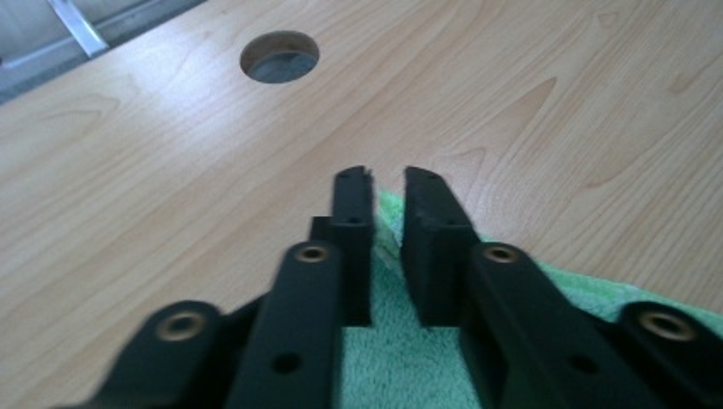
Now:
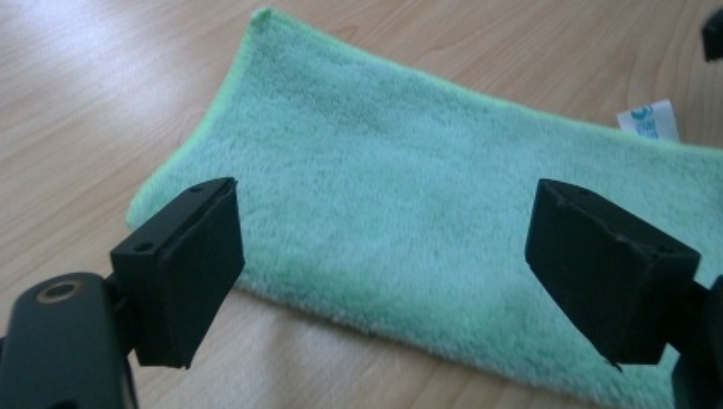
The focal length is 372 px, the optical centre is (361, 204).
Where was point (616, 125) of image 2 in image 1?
out of view
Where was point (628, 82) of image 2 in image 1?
out of view
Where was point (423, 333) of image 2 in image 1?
out of view
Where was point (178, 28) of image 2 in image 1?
[272, 145]
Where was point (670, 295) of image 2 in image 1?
on the gripper
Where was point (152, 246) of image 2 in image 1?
on the gripper
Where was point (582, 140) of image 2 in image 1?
out of view
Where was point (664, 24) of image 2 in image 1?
out of view
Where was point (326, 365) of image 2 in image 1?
out of view
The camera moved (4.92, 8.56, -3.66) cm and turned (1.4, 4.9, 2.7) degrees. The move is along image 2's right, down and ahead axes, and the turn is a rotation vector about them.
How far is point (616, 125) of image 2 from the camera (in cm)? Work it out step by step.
In image 1: out of view, so can't triangulate
Depth by eye ~ 19.4 cm
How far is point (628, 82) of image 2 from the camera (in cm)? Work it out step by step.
In image 1: out of view, so can't triangulate
Depth by eye ~ 21.2 cm
